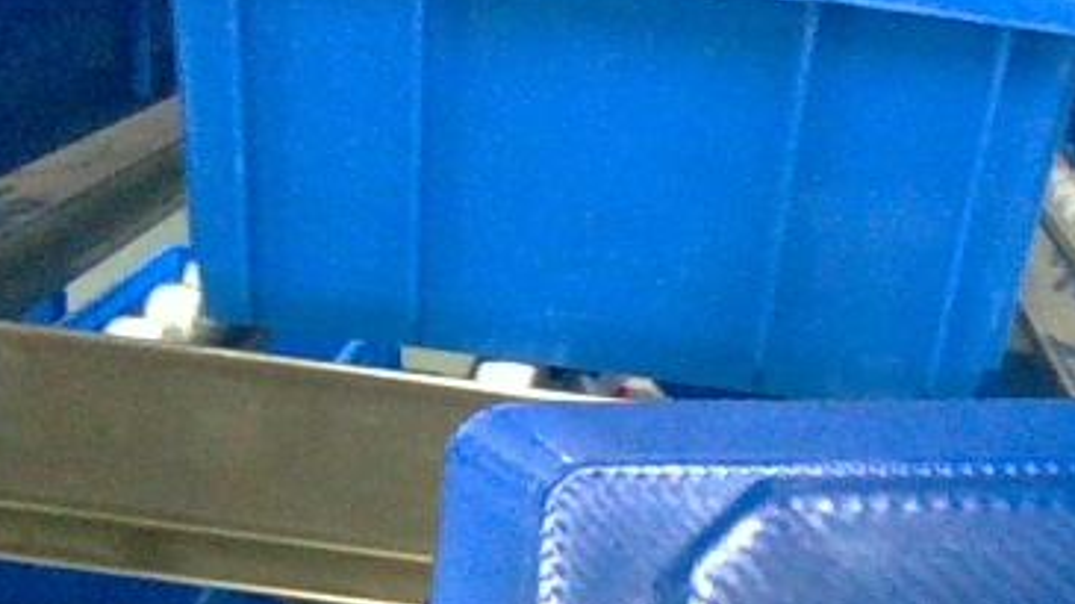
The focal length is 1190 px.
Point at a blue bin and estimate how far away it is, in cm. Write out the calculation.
Pixel: (814, 78)
Opposite edges: (187, 79), (1050, 158)
Span in pixels = √((1050 − 187)² + (158 − 79)²) = 867 px
Actual span ≈ 30.4 cm
Depth = focal length × actual span / span in pixels = 1190 × 30.4 / 867 = 41.7 cm
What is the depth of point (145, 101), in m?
0.68
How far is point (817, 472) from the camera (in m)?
0.07
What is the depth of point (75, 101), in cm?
61.2
